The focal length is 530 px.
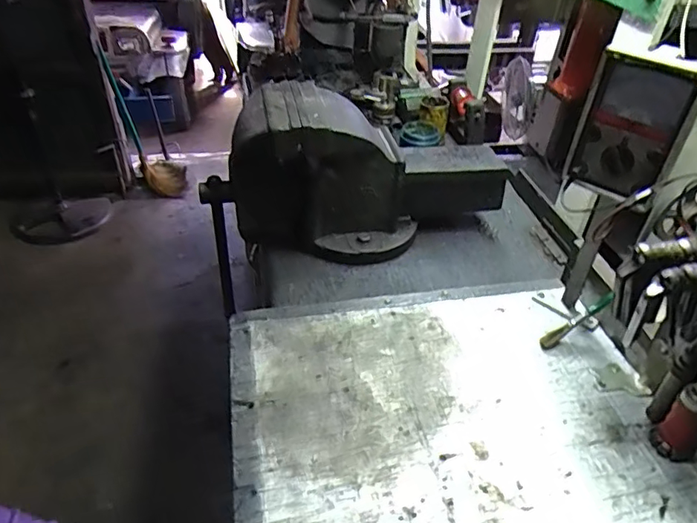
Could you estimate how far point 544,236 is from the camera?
3.556 feet

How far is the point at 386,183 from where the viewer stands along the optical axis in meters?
0.96

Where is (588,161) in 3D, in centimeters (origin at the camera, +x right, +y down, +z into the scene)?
(32.4, -13.5, 71.3)

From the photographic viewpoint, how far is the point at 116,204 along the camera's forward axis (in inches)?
106.09

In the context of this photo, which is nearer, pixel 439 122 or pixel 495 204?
pixel 495 204

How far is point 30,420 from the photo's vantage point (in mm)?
1752

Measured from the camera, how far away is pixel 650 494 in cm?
62.2

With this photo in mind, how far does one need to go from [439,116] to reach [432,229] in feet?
1.29

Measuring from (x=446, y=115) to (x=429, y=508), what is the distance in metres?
1.01

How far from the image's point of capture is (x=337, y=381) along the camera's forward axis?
2.432 feet

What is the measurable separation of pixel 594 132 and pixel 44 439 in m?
1.86

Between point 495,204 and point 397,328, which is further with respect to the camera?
point 495,204

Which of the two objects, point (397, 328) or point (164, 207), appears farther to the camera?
point (164, 207)

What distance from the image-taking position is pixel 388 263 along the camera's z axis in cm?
98.9

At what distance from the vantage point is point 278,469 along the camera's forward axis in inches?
25.01

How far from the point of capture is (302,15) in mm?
2286

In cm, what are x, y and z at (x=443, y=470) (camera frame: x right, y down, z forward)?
(11.5, 25.4, 64.0)

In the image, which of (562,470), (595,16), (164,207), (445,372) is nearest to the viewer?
(562,470)

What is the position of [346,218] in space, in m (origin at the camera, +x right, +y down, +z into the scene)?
(-0.004, -0.083, 1.023)

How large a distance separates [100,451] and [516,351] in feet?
4.89

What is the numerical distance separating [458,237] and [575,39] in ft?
2.23

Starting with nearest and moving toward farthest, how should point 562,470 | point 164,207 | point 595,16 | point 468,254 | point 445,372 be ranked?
point 562,470, point 445,372, point 468,254, point 595,16, point 164,207

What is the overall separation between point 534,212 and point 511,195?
0.07 m
